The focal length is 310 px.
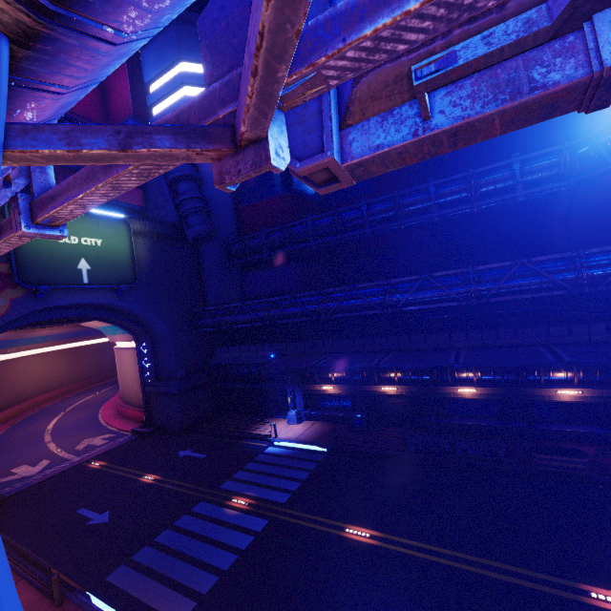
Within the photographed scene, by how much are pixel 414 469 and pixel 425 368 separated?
21.7 feet

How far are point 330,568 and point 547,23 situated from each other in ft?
49.1

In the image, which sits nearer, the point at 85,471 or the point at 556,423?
the point at 556,423

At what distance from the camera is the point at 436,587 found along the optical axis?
33.3 ft

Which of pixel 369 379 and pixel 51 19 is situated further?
pixel 369 379

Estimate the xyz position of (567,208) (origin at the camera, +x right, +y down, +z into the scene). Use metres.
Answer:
(20.36, -7.53, 23.73)

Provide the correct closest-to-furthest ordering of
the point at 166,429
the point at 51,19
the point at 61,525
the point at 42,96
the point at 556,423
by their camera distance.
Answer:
the point at 51,19
the point at 42,96
the point at 61,525
the point at 556,423
the point at 166,429

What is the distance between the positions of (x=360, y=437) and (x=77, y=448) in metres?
24.7

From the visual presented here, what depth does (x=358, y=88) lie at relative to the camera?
6.23 feet

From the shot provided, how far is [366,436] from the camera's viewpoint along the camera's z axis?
21.4 m

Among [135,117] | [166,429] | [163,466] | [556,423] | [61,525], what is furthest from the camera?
[135,117]

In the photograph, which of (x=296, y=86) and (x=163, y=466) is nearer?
(x=296, y=86)

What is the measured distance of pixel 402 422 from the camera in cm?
2255

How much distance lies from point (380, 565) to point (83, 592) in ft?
36.9

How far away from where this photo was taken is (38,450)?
27.6 metres

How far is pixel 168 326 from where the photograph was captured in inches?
1086

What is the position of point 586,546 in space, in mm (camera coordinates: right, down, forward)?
(10073, 8637, 10945)

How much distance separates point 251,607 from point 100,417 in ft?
110

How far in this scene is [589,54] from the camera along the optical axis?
1.42 m

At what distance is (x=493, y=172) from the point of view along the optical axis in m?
20.2

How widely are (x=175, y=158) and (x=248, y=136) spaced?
0.42 meters

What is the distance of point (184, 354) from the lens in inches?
1132

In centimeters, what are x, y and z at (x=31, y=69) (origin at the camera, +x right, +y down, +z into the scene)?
(-122, -105, 136)
